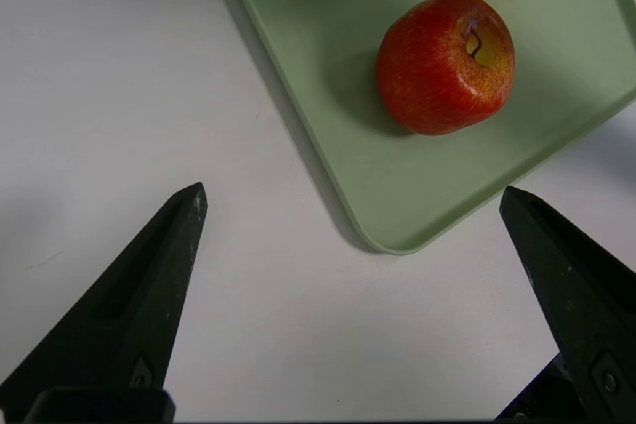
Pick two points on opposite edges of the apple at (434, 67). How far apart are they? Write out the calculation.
Physical size ≈ 8.0 cm
Opposite edges: (377, 89), (511, 39)
Size in pixels = √((511 − 377)² + (89 − 39)²) = 143 px
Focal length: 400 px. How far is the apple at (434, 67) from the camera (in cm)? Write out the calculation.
Depth = focal length × physical size / size in pixels = 400 × 8.0 / 143 = 22.4 cm
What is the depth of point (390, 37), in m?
0.228
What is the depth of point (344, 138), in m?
0.253
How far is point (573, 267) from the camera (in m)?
0.087
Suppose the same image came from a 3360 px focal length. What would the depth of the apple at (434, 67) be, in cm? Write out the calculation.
Depth = focal length × physical size / size in pixels = 3360 × 8.0 / 143 = 188.0 cm
